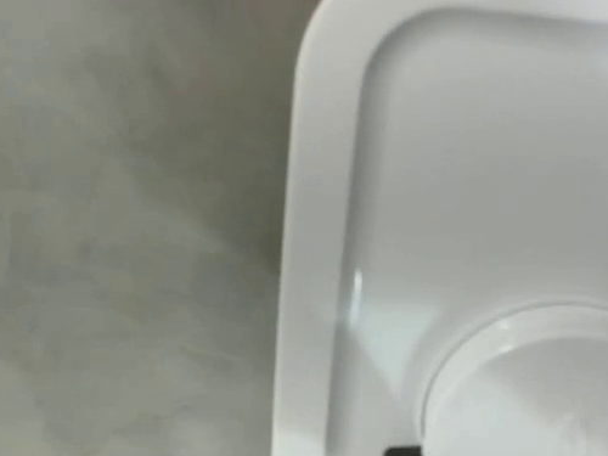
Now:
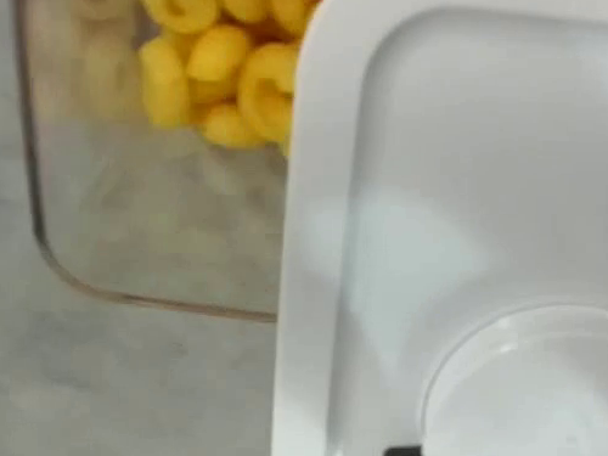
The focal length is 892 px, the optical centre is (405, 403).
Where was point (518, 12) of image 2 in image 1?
moved
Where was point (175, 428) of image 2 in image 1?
out of view
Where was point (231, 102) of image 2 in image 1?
hidden
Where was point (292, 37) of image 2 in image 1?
hidden
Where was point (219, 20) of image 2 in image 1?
hidden
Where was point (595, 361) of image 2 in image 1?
moved
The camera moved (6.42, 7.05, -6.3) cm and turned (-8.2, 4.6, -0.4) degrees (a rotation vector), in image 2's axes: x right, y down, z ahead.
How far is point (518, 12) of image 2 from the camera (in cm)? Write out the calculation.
Same point in image 1: it moved, so can't triangulate
Depth: about 12.9 cm
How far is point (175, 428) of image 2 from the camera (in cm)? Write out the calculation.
Same point in image 1: out of view, so can't triangulate
Depth: about 52.5 cm
